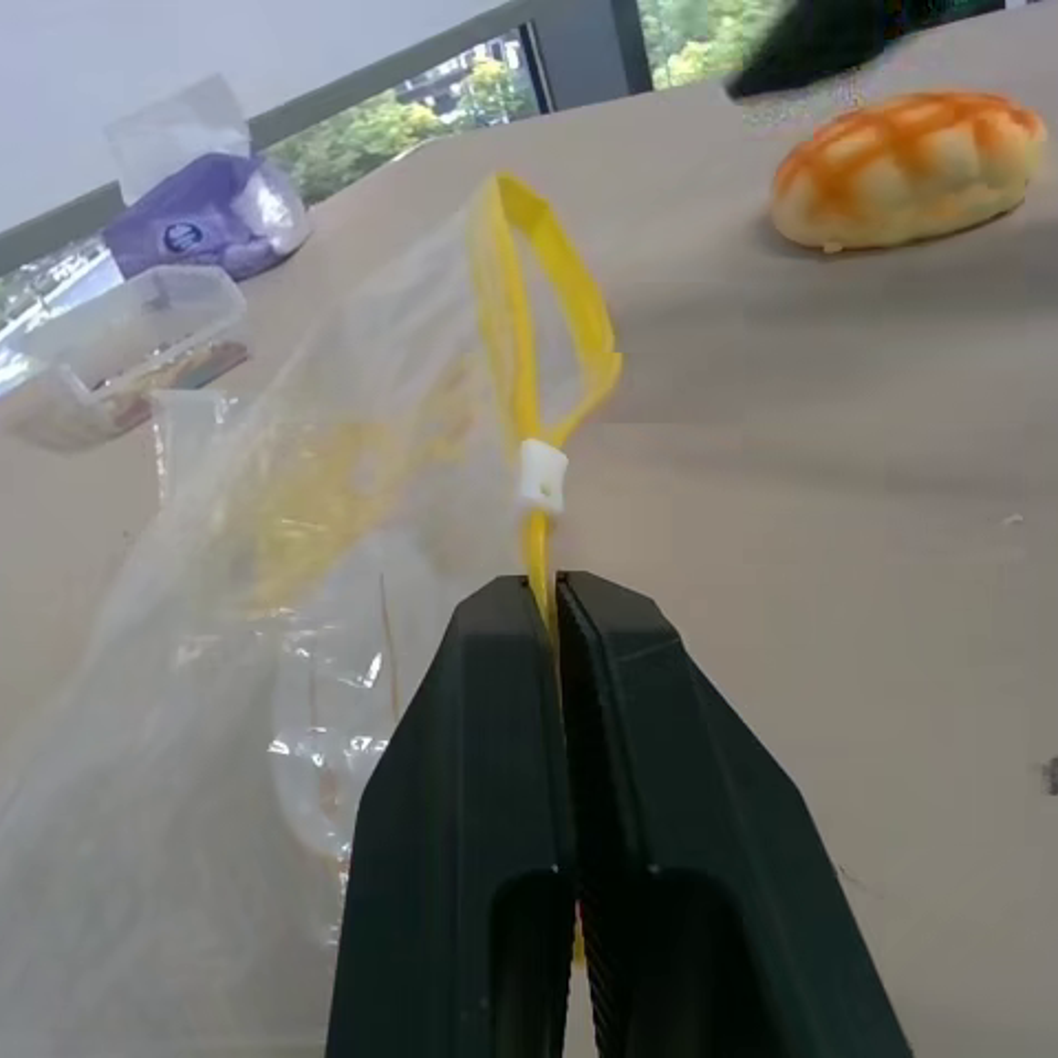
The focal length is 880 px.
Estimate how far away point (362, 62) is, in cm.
89.3
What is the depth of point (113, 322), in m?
0.47
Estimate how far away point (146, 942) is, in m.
0.16
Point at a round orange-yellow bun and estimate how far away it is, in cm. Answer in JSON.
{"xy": [898, 170], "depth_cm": 28.4}
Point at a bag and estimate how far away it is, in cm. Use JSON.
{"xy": [135, 902], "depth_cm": 16.7}
